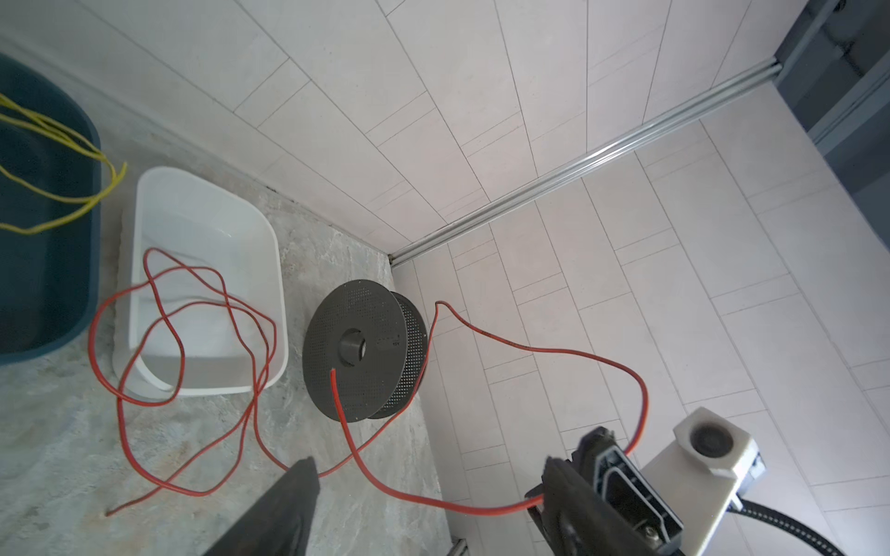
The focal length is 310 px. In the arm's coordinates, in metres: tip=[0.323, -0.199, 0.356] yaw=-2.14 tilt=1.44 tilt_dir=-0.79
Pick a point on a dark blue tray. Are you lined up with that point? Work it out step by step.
Dark blue tray: pixel (60, 259)
Going straight down, the gripper lands: below the image
Offset right in the image ≈ -0.120 m
Offset up in the image ≈ 0.197 m
Image right, in the arm's axes = (cos(yaw), sin(yaw)) = (cos(-2.14), sin(-2.14)) = (-0.539, -0.842)
Image up, in the arm's axes = (-sin(yaw), cos(yaw)) = (0.842, -0.539)
Move = offset right × image right + offset up × image up = -0.120 × (-0.539, -0.842) + 0.197 × (0.842, -0.539) = (0.231, -0.005) m
Target = tip + move = (0.323, -0.199) + (0.231, -0.005) = (0.554, -0.204) m
Distance to move = √(0.231² + (-0.005)²) = 0.231 m
Lined up (within 0.02 m)? 0.231 ≥ 0.02, so no
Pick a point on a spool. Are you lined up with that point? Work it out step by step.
Spool: pixel (366, 332)
Going straight down, the gripper lands: below the image
Offset right in the image ≈ 0.161 m
Offset up in the image ≈ 0.280 m
Image right, in the arm's axes = (cos(yaw), sin(yaw)) = (cos(-2.14), sin(-2.14)) = (-0.539, -0.842)
Image up, in the arm's axes = (-sin(yaw), cos(yaw)) = (0.842, -0.539)
Move = offset right × image right + offset up × image up = 0.161 × (-0.539, -0.842) + 0.280 × (0.842, -0.539) = (0.149, -0.286) m
Target = tip + move = (0.323, -0.199) + (0.149, -0.286) = (0.472, -0.485) m
Distance to move = √(0.149² + (-0.286)²) = 0.322 m
Lined up (within 0.02 m)? 0.322 ≥ 0.02, so no
